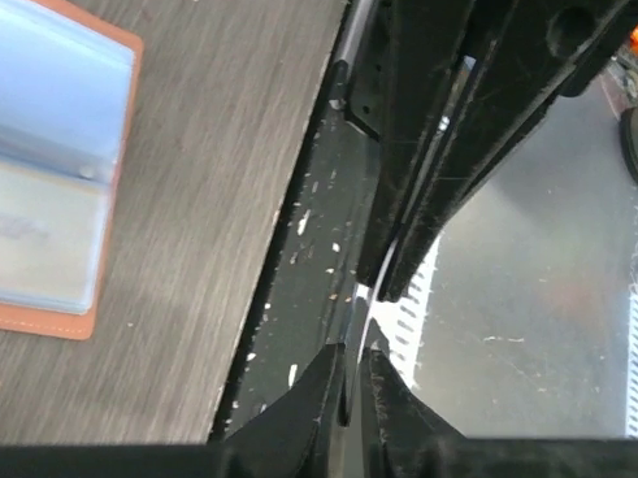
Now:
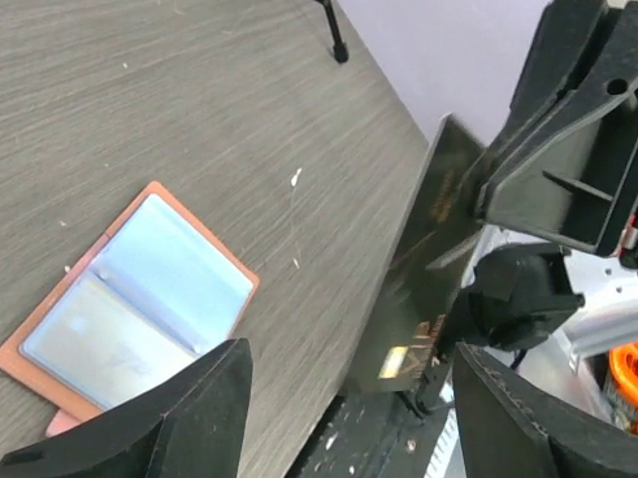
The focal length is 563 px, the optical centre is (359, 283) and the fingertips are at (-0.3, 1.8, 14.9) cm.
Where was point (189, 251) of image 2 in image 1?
[8, 26]
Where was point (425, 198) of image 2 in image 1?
out of view
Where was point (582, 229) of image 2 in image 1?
out of view
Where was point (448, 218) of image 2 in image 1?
out of view
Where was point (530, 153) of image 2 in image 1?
out of view
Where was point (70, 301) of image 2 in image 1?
out of view
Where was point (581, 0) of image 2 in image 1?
out of view
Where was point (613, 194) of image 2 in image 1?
out of view
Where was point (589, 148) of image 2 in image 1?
out of view
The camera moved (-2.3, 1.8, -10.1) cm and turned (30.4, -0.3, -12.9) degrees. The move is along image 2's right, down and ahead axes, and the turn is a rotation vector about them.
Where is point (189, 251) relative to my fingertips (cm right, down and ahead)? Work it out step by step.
Same point in image 1: (8, 26)
Lens distortion: small
With the camera's turn undone = (8, 26) rotated by (-30.4, 0.3, 12.9) degrees = (79, 277)
Parallax in x = 79 - 189 = -110 px
Pixels from centre = 79 - 359 = -280 px
Depth = (focal length * move right - pixels from centre * move ahead) / parallax = (563 * (-2.3) - (-280) * (-10.1)) / (-110) = (-1294.9 - 2828) / (-110) = -4122.9 / (-110) = 37.5 cm
Right of the camera = (x - centre x) * depth / focal length = (189 - 359) * 37.5 / 563 = -11.3 cm
Down from the camera = (y - centre y) * depth / focal length = (251 - 283) * 37.5 / 563 = -2.1 cm
Offset = (right, down, depth) - fingertips = (-11.3, -2.1, 37.5) - (-0.3, 1.8, 14.9) = (-11.0, -3.9, 22.6) cm
Between the fingers? no
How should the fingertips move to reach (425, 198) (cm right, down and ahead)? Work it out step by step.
Same point in image 1: out of view, so can't triangulate
Depth by eye: about 16.2 cm
Right of the camera = (x - centre x) * depth / focal length = (425 - 359) * 16.2 / 563 = 1.9 cm
Down from the camera = (y - centre y) * depth / focal length = (198 - 283) * 16.2 / 563 = -2.4 cm
Offset = (right, down, depth) - fingertips = (1.9, -2.4, 16.2) - (-0.3, 1.8, 14.9) = (2.2, -4.2, 1.3) cm
Between the fingers? no
